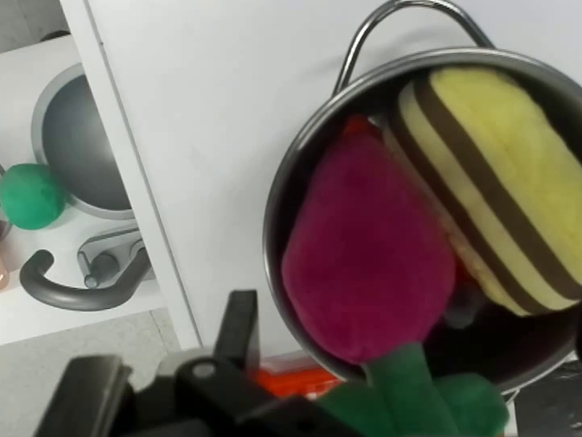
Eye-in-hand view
Edge to edge, how wide is the green ball at (31, 196) in cm? Digits only. 5.8
